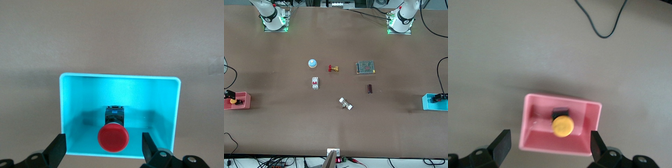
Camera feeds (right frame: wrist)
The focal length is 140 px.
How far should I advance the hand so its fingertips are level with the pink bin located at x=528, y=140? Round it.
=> 0.11 m forward.
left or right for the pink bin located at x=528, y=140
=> Left, as far as I can tell.
